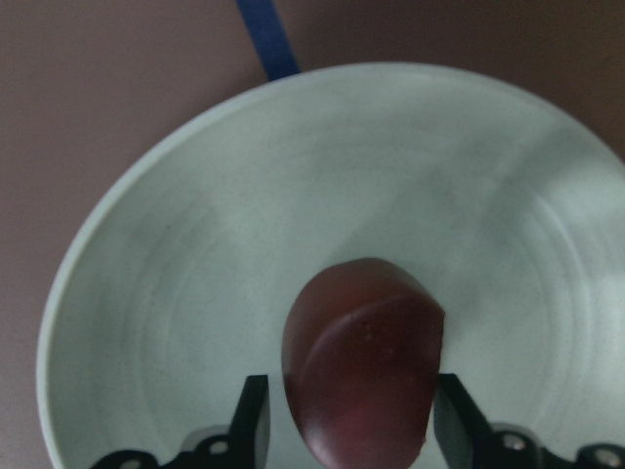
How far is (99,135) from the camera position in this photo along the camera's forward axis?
13.4cm

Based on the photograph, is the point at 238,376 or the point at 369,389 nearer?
the point at 369,389

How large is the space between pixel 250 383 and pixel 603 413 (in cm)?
12.5

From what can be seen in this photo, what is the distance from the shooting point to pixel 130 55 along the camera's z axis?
129 mm

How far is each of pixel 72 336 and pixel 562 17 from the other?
0.568ft

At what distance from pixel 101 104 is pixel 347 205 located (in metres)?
0.079

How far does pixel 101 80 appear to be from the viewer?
13.0cm

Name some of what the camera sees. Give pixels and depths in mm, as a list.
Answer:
- dark reddish-brown bun (361, 369): 118 mm

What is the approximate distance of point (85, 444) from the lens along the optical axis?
0.458 ft

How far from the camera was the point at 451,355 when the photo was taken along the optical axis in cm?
16.3

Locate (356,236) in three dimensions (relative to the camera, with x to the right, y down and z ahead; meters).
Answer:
(0.013, 0.001, 0.148)

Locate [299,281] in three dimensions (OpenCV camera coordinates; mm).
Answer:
(-6, 16, 150)

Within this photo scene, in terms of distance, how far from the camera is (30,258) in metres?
0.143

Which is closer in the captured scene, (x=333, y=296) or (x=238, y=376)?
(x=333, y=296)

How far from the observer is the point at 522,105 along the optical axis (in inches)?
4.65

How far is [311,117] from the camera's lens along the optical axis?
124mm

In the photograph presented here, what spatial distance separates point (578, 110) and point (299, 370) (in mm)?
120

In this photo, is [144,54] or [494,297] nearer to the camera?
[144,54]
